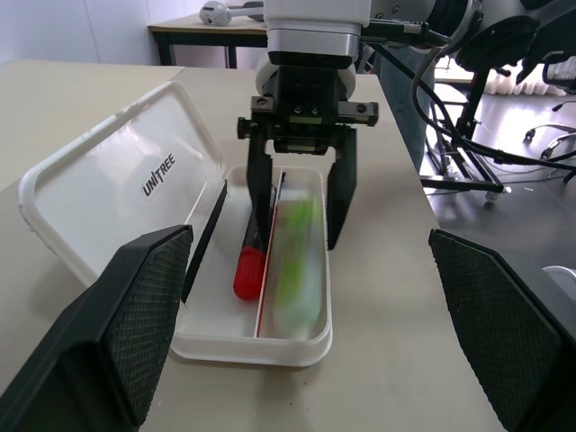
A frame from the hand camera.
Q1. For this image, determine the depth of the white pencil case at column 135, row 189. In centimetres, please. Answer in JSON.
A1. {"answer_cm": 20.3}

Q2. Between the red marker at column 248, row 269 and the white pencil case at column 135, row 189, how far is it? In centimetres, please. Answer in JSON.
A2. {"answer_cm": 8.1}

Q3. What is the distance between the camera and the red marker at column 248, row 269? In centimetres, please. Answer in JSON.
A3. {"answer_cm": 21.4}

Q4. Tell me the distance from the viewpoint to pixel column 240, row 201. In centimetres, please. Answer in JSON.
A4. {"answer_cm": 30.3}

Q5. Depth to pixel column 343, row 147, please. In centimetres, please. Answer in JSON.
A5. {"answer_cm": 21.5}

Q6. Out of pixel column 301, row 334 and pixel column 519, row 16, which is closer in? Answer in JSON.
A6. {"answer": "pixel column 301, row 334"}

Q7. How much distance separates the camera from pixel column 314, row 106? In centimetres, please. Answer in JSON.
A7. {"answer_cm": 19.9}

